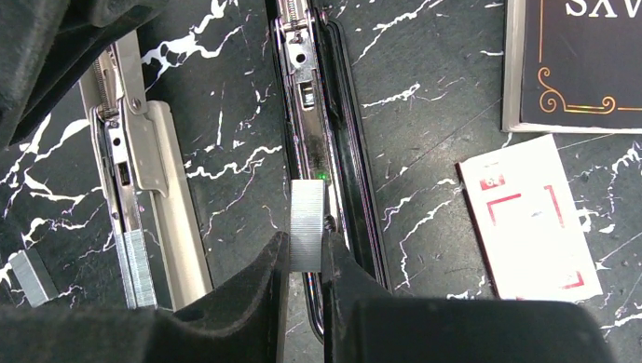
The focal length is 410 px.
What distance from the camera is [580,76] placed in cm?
15.5

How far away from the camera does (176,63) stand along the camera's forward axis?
0.214 m

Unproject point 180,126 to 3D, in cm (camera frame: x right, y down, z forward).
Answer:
(-7.3, -2.9, 21.3)

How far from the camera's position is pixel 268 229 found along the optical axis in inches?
7.92

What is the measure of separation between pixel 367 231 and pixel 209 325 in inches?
4.79

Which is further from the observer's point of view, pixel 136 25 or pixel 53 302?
pixel 53 302

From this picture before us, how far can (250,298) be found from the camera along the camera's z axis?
0.278 ft

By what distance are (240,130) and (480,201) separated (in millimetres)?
118

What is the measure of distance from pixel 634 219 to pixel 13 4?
209mm

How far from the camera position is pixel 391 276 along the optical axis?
18.7 cm

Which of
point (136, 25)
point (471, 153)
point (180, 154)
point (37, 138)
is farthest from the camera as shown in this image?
point (37, 138)

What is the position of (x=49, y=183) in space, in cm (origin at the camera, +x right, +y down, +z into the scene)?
(-15.5, 0.1, 23.1)

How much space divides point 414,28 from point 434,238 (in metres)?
0.097

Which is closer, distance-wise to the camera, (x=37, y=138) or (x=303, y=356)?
(x=303, y=356)

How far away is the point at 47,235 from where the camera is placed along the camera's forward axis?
0.231 m

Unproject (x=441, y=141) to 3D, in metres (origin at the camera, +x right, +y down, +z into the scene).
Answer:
(0.055, -0.018, 0.183)

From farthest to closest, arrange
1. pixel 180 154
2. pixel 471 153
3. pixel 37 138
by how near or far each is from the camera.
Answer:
pixel 37 138
pixel 180 154
pixel 471 153

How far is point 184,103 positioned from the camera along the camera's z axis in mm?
213

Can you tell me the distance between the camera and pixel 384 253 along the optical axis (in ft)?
0.613

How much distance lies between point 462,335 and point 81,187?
0.242m

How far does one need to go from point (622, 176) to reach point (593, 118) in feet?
0.108

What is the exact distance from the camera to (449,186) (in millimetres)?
182

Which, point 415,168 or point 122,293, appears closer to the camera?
point 415,168
